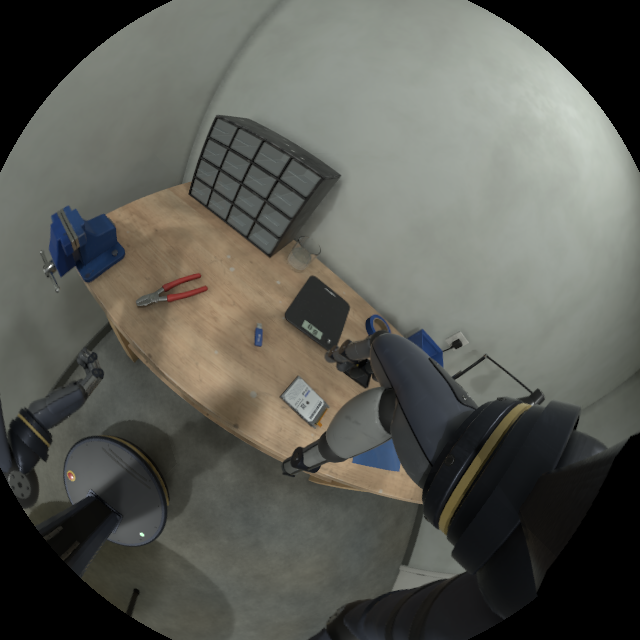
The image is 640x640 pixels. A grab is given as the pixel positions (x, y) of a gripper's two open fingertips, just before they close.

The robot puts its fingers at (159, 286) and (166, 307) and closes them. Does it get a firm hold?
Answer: Yes

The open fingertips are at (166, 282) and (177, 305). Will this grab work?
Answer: Yes

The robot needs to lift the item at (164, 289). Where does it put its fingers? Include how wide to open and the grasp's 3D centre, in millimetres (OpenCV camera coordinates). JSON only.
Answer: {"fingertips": [[171, 277], [184, 306]], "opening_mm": 88, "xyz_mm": [-317, -64, 397]}

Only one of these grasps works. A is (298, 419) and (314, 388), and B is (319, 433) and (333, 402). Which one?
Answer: A

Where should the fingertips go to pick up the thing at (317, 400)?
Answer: [[296, 418], [317, 390]]

